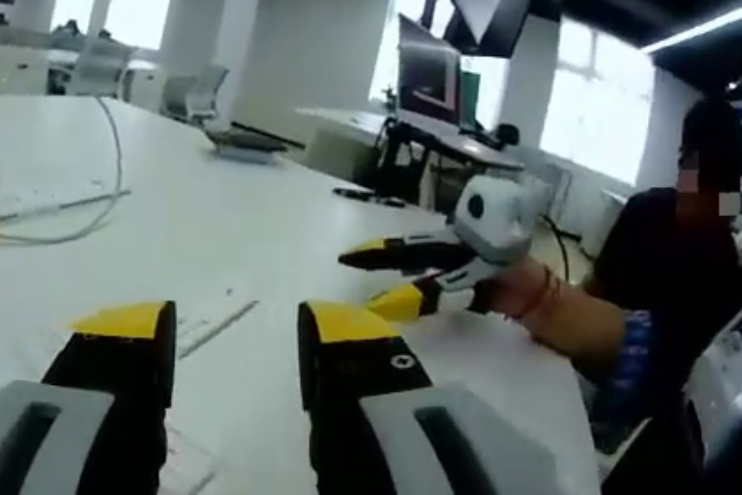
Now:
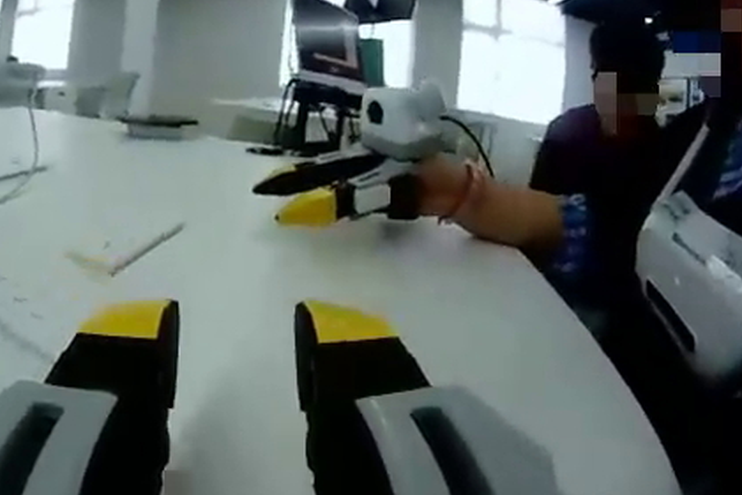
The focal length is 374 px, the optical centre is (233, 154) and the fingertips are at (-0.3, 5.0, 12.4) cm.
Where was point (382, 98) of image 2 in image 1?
[485, 191]
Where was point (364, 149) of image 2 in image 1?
[455, 236]
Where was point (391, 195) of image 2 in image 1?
[473, 298]
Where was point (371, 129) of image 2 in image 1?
[468, 221]
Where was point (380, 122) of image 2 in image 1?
[478, 217]
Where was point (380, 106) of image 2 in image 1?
[482, 201]
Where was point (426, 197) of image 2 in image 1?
[502, 296]
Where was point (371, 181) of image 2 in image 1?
[458, 283]
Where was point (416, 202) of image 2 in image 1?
[491, 298]
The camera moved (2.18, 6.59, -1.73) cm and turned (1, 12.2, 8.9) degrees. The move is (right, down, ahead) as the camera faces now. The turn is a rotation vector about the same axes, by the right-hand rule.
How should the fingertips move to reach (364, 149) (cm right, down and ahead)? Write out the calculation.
Same point in image 1: (455, 236)
Lens distortion: too large to triangulate
Depth ≈ 31.5 cm
Right of the camera ≈ 11.6 cm
Down from the camera ≈ -0.4 cm
Offset = (right, down, depth) − fingertips = (11.6, -0.4, 31.5) − (-0.3, 5.0, 12.4) = (11.9, -5.4, 19.1) cm
Between the fingers? no
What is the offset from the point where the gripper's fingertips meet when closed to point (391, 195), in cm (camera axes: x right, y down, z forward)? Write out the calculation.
Same point in image 1: (473, 298)
Lens distortion: too large to triangulate
Depth ≈ 27.2 cm
Right of the camera ≈ 12.3 cm
Down from the camera ≈ 3.2 cm
Offset = (right, down, depth) − fingertips = (12.3, 3.2, 27.2) − (-0.3, 5.0, 12.4) = (12.6, -1.8, 14.8) cm
Between the fingers? no
